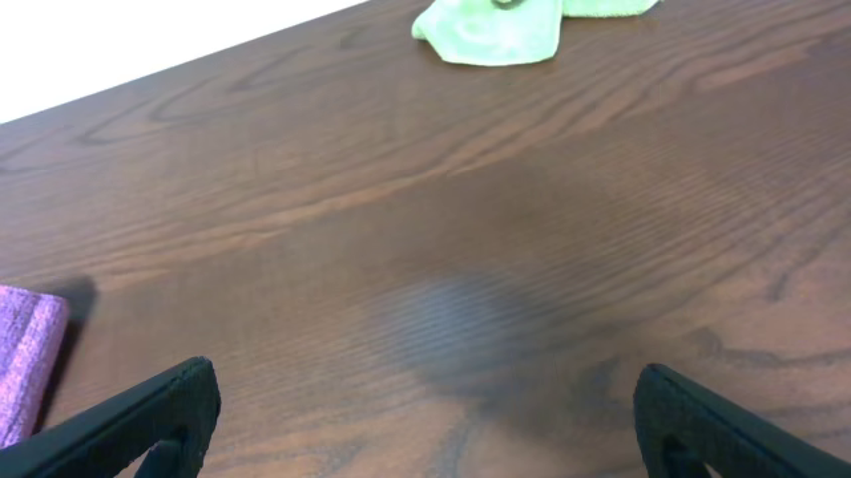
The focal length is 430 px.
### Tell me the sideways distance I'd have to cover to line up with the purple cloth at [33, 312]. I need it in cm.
Left by 29.0 cm.

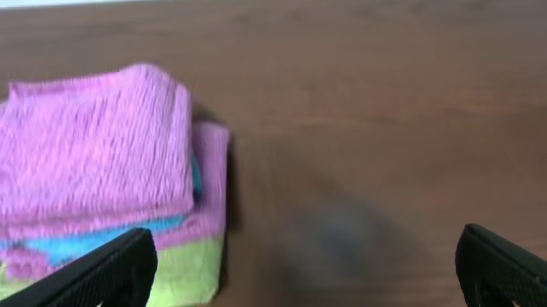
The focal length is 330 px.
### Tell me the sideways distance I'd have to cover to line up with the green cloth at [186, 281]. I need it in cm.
Left by 7.8 cm.

